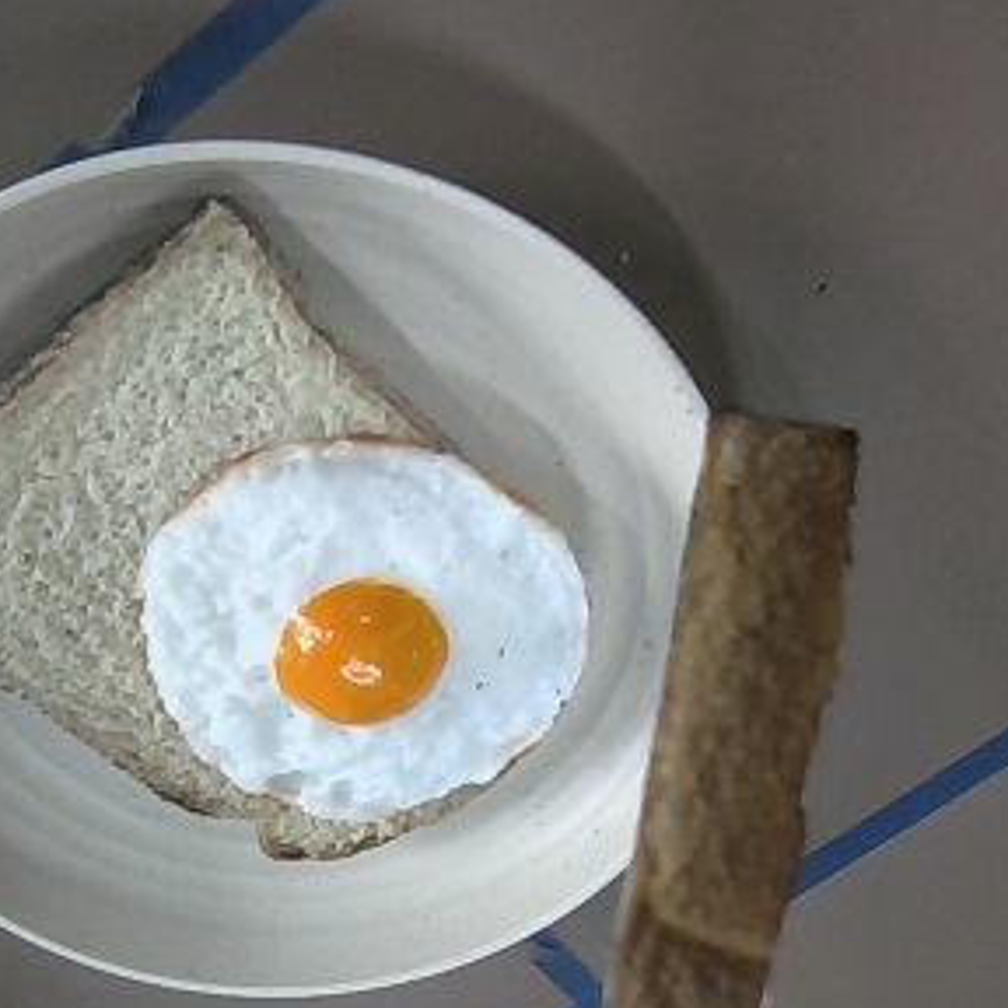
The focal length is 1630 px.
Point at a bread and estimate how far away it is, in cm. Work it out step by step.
Position in the image: (771, 516)
Edges: (634, 852), (792, 880)
Size in pixels = sqrt((792 - 634)^2 + (880 - 852)^2) = 160 px
Physical size: about 1.7 cm
Distance = focal length * physical size / size in pixels = 1630 * 1.7 / 160 = 17.3 cm
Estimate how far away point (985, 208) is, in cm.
33.0
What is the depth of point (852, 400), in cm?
34.9
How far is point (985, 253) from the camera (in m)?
0.335
